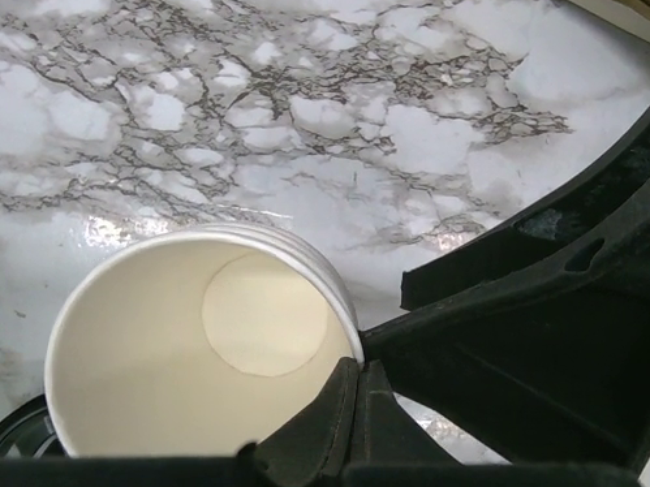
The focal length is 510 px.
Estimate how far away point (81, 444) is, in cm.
14.7
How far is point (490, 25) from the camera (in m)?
0.33
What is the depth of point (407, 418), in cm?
9.8
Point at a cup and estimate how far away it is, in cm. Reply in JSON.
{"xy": [196, 340], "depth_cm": 19.6}
